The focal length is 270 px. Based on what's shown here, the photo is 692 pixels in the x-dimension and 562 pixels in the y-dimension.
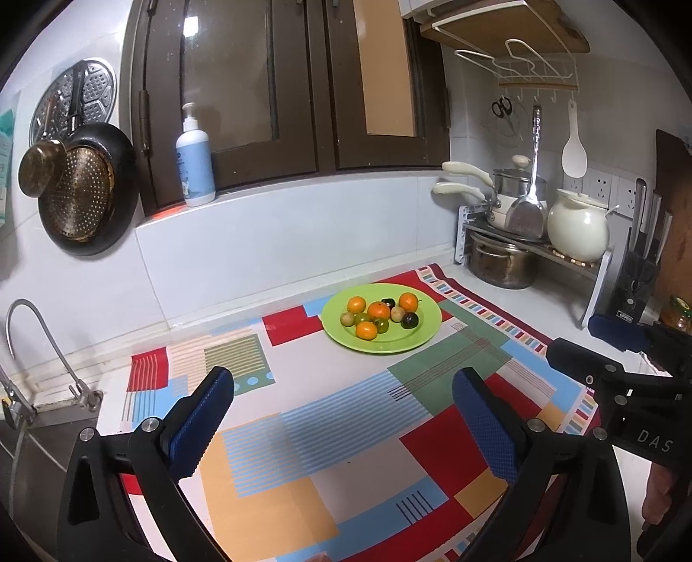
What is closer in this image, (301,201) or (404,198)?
(301,201)

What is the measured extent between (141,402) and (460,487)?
0.461 meters

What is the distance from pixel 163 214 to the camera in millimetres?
372

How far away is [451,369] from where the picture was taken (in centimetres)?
36.1

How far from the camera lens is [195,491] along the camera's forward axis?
0.205m

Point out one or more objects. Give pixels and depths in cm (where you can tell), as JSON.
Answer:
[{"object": "patchwork cloth", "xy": [303, 432], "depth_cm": 29.0}, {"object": "soap bottle", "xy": [195, 164], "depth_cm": 34.6}, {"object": "lime-green plate", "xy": [415, 335], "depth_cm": 42.0}, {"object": "cream jar", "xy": [578, 225]}]

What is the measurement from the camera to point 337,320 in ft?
1.551

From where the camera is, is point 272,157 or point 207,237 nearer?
point 207,237

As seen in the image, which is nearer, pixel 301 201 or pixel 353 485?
pixel 353 485

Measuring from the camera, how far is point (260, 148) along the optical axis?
17.19 inches

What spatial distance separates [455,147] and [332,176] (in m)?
0.376

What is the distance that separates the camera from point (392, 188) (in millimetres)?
524

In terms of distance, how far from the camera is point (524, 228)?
472 mm

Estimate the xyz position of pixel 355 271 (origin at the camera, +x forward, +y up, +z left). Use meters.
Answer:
(0.565, 0.046, -0.027)

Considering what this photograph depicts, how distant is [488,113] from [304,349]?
73.2 centimetres

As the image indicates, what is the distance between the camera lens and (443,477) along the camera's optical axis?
0.720ft

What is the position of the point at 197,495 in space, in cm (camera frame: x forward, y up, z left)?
(20.1, -22.8, 16.4)

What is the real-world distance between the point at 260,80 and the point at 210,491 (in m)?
0.663
